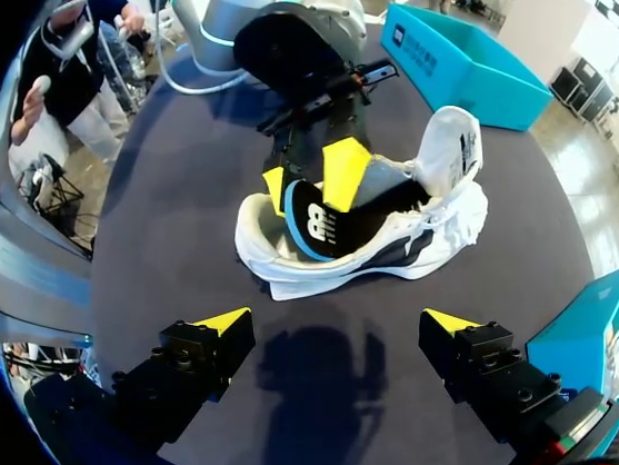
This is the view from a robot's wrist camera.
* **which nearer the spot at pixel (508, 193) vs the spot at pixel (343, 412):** spot at pixel (343, 412)
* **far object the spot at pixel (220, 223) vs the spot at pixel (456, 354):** spot at pixel (220, 223)
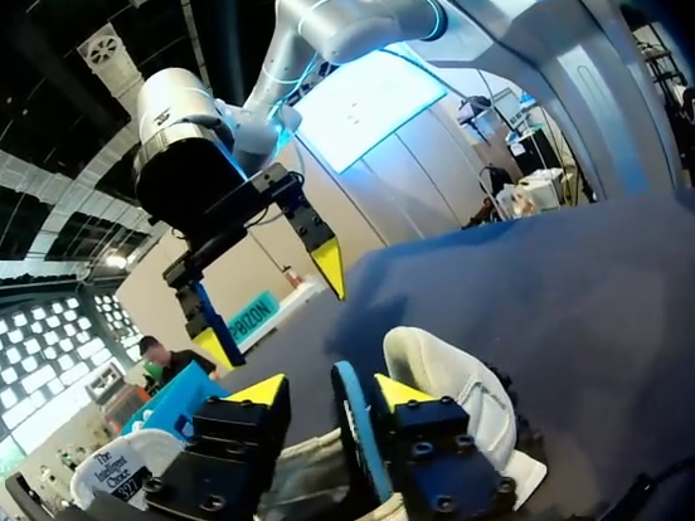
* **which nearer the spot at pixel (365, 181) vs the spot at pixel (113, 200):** spot at pixel (365, 181)
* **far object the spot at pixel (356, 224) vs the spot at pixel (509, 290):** spot at pixel (356, 224)
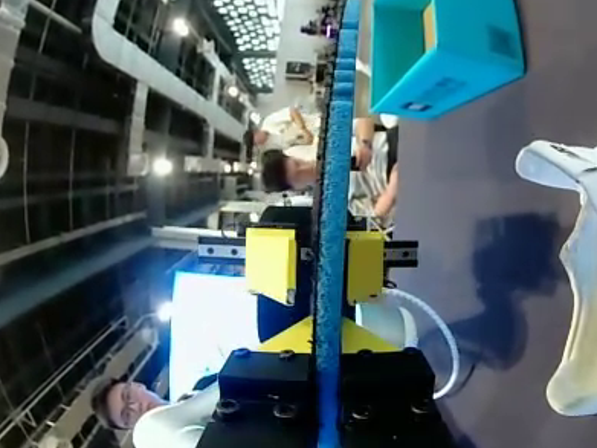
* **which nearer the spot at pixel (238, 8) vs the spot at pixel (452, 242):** spot at pixel (452, 242)
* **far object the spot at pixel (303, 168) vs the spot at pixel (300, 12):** spot at pixel (300, 12)
